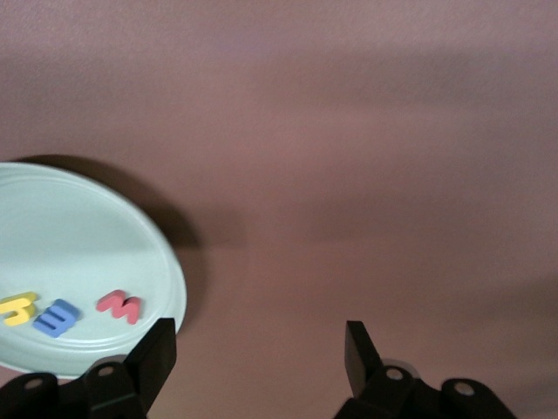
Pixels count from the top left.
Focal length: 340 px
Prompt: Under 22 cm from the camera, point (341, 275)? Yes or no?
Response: no

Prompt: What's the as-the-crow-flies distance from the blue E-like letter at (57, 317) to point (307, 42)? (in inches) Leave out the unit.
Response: 11.6

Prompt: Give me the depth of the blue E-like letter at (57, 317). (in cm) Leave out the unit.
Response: 28.5

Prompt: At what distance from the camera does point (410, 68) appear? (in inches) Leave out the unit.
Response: 8.8

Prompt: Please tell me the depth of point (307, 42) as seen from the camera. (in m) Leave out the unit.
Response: 0.212

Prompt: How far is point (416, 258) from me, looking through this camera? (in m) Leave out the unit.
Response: 0.293

